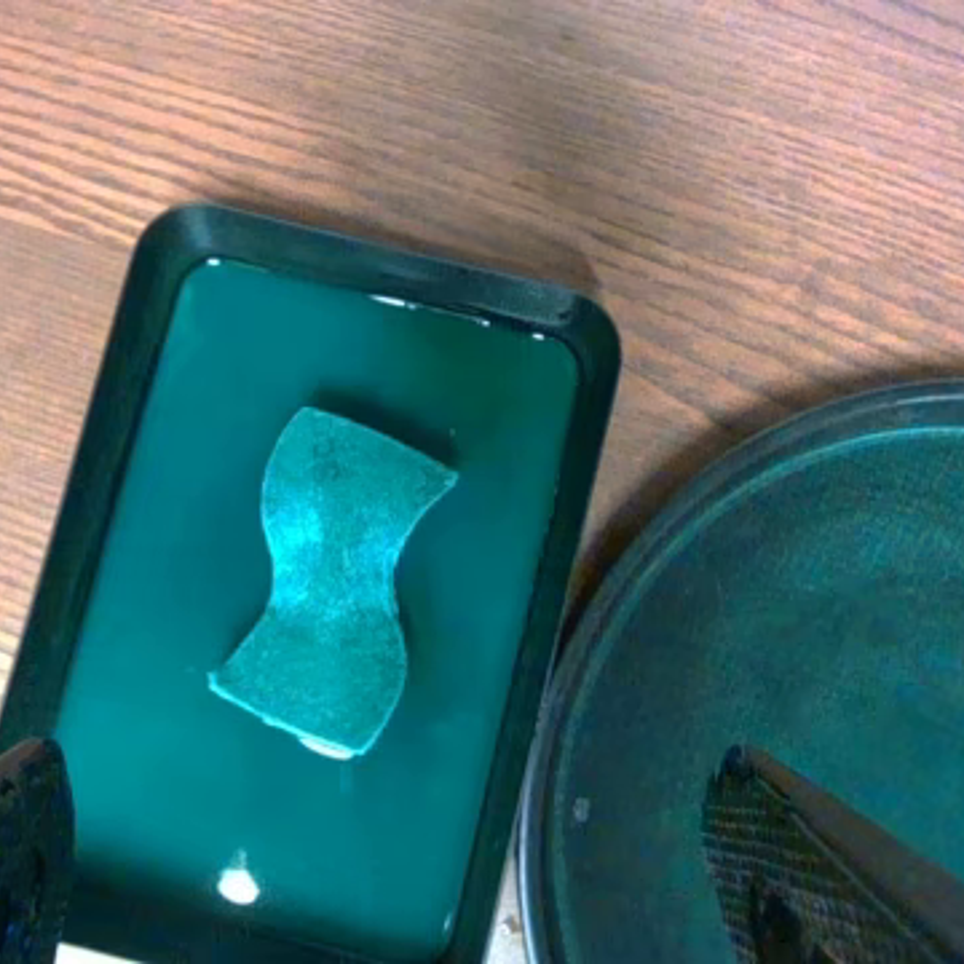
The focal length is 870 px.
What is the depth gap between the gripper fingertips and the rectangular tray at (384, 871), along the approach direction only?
around 6.6 inches
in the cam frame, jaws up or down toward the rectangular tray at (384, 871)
down
